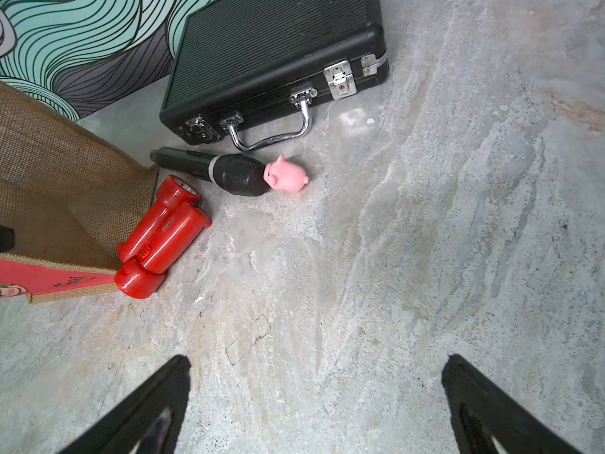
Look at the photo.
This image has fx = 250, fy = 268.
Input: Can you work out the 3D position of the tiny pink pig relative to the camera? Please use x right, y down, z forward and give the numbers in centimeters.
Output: -2.6, -4.8, 27.2
